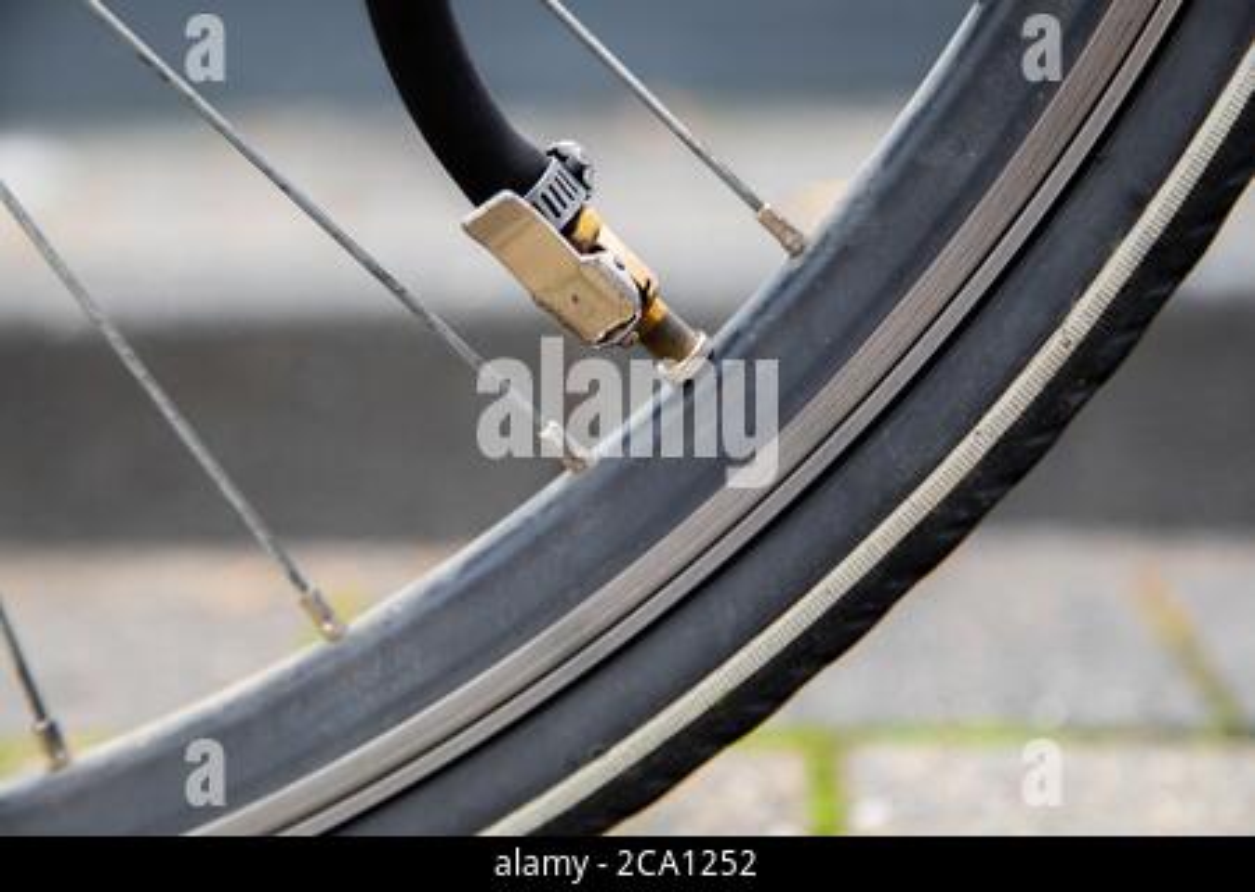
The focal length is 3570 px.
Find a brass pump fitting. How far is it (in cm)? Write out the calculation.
Location: (584, 266)
Edge pixels: (500, 193), (693, 374)
Size in pixels = sqrt((693 - 500)**2 + (374 - 193)**2) = 265 px
Actual size ~ 4.7 cm
Distance = focal length * actual size / size in pixels = 3570 * 4.7 / 265 = 63.3 cm
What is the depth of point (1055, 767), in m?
0.85
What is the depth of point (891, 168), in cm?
63.3
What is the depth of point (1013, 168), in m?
0.62
